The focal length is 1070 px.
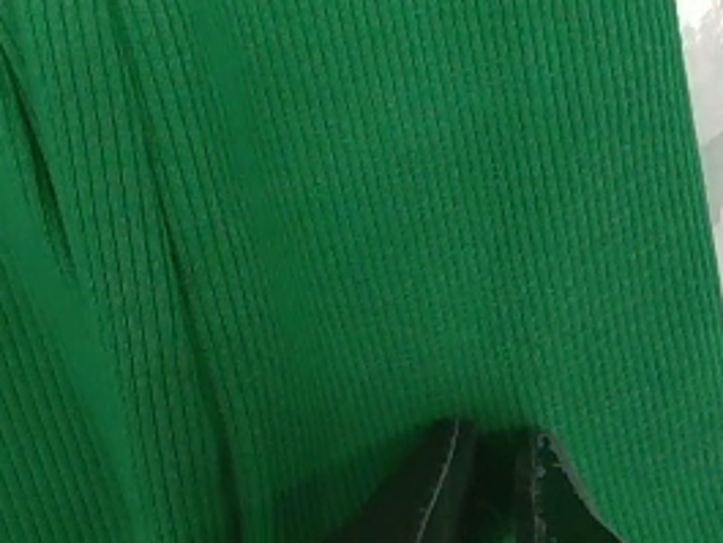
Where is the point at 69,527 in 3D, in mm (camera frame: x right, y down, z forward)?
(-36, 32, 142)

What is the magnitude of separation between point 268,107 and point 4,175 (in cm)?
3.1

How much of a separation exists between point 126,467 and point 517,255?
0.186 feet

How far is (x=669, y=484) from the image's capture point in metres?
0.156

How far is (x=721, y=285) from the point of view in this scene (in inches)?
6.07

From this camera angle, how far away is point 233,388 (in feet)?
0.459

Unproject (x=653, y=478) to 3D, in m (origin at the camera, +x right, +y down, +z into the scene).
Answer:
(0.044, 0.031, 0.155)

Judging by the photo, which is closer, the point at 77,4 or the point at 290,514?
the point at 77,4

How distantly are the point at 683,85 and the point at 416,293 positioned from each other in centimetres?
4.6

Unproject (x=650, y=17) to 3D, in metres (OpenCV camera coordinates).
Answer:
(0.038, -0.034, 0.138)

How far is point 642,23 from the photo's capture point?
0.451 feet

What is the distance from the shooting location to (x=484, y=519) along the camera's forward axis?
105mm

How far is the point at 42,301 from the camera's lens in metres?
0.135

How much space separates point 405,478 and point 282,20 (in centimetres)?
5.6

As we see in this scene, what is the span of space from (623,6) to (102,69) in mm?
65

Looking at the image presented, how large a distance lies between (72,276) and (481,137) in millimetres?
53

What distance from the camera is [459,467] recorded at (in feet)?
0.416

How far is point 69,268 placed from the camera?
0.441 ft

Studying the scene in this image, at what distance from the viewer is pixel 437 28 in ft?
0.439
